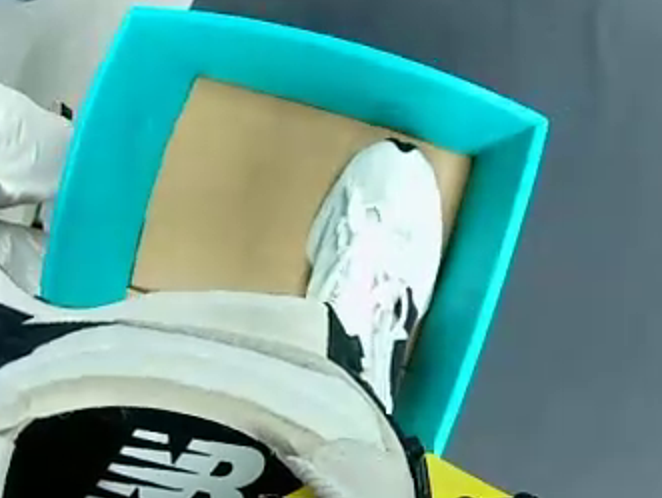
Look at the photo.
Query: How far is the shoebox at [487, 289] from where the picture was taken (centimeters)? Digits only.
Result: 24.7
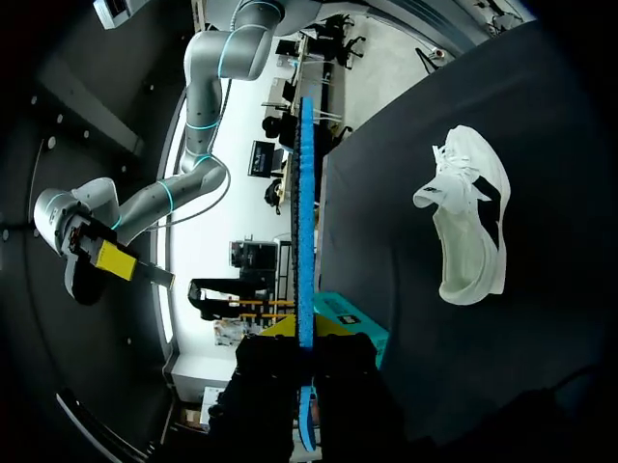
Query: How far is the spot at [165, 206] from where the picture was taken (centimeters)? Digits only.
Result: 42.9
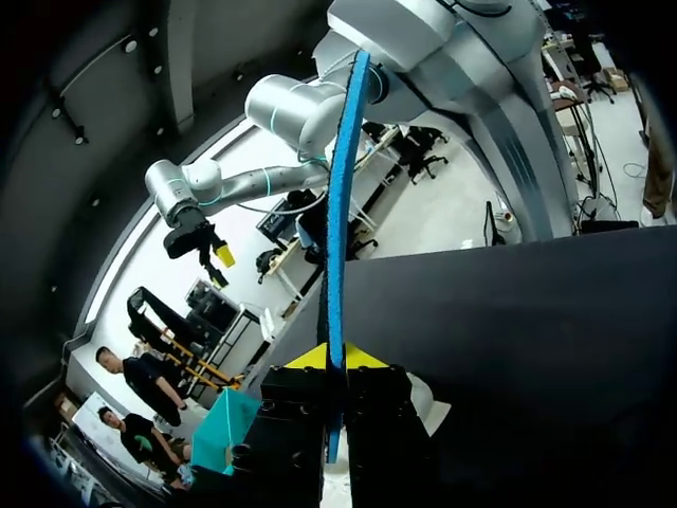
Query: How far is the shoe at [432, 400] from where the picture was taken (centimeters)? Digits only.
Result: 24.5
